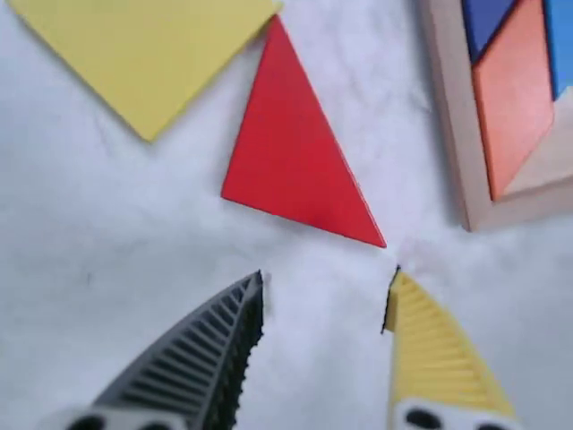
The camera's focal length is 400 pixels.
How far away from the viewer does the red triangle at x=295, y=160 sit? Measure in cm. 15 cm.
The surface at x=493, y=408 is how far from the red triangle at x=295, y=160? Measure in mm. 101 mm.
